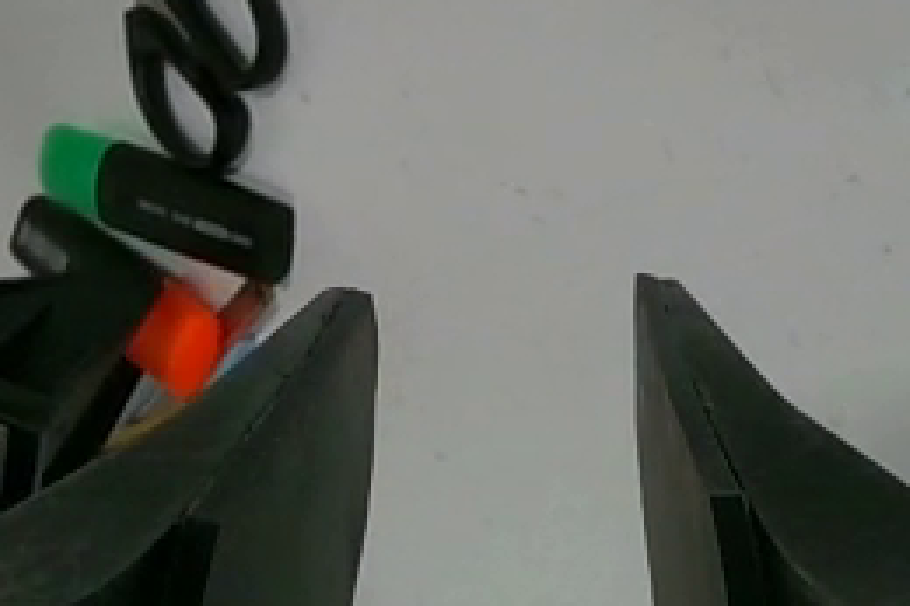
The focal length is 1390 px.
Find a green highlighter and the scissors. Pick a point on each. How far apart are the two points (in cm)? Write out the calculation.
Green highlighter: at (190, 211), depth ≈ 38.8 cm
Scissors: at (183, 43), depth ≈ 39.5 cm
Difference in the image plane ≈ 4.8 cm
Depth difference = 39.5 - 38.8 = 0.7 cm
Straight-line distance = √(difference in the image plane² + depth difference²) = √(4.8² + 0.7²) = 4.9 cm
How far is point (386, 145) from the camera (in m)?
0.355
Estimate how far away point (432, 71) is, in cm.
34.3
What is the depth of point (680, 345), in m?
0.119
